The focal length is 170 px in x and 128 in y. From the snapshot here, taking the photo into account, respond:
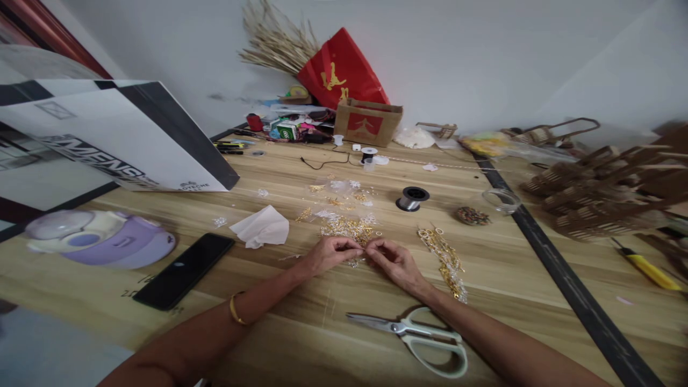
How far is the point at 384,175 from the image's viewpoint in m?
0.589

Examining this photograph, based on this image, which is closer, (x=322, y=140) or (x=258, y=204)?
(x=258, y=204)

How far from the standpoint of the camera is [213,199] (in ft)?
1.581

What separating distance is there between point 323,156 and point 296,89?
0.512m

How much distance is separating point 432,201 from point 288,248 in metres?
0.438

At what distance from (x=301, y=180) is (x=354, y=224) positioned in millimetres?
265

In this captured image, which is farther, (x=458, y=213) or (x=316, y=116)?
(x=316, y=116)

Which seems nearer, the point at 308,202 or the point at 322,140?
the point at 308,202

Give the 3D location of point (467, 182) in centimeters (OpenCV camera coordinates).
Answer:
(45.1, -6.4, 57.9)

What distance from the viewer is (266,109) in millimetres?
846

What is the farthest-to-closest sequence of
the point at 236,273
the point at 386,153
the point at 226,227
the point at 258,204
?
the point at 386,153 > the point at 258,204 > the point at 226,227 > the point at 236,273

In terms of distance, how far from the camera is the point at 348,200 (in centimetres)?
48.3

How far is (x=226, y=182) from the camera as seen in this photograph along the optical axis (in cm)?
49.5

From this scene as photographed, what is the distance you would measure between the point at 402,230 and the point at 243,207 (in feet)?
1.394

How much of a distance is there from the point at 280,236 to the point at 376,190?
0.324m

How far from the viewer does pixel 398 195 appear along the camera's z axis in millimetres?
511

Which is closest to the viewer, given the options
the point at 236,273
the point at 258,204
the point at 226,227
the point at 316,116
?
the point at 236,273

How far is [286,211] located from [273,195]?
86mm

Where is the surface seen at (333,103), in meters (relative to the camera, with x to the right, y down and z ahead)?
(-0.019, -0.579, 0.777)

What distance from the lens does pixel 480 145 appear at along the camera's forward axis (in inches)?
27.77

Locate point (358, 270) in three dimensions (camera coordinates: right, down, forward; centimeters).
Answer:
(4.2, 19.4, 33.0)

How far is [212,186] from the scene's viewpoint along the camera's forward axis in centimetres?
47.2

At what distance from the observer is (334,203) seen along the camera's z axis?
0.471 meters
